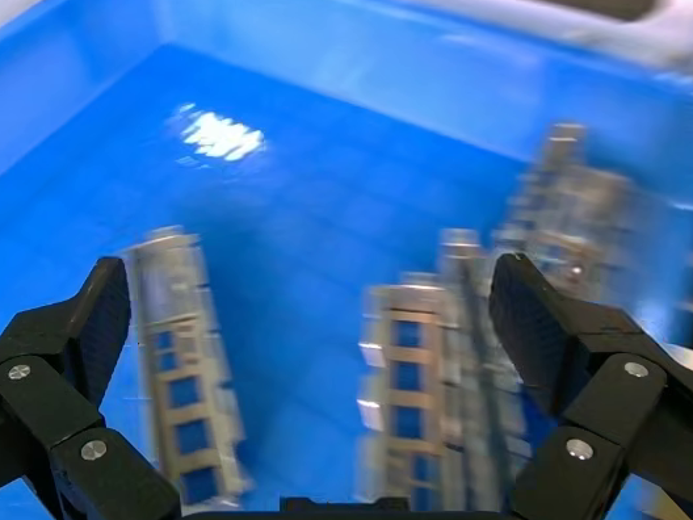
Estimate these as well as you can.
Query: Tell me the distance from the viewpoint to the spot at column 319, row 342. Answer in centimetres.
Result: I'd estimate 26.9cm.
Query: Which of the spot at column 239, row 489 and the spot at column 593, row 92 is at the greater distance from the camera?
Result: The spot at column 593, row 92.
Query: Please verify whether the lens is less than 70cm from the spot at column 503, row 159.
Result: yes
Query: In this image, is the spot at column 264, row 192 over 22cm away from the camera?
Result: yes
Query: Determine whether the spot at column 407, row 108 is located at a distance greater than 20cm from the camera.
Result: yes
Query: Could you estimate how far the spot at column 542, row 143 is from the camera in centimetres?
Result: Looks like 33.7cm.
